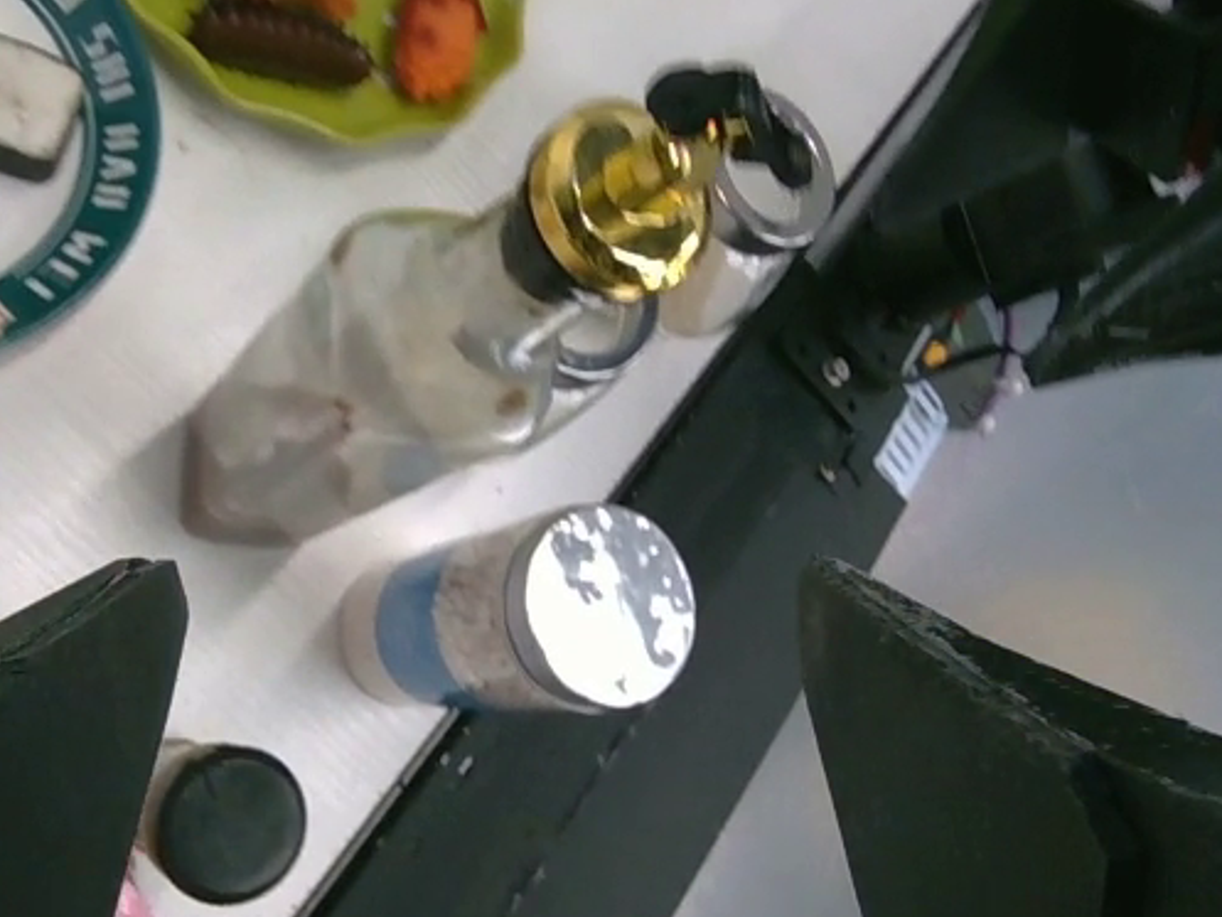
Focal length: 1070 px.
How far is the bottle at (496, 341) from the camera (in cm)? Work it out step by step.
Actual span ~ 5.9 cm
Endpoints: (431, 211), (543, 433)
Span in the image = sqrt((543 - 431)**2 + (433 - 211)**2) = 249 px
Distance = focal length * actual span / span in the image = 1070 * 5.9 / 249 = 25.4 cm
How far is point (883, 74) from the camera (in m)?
0.637
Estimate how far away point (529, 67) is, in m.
0.514
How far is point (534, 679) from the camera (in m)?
0.294
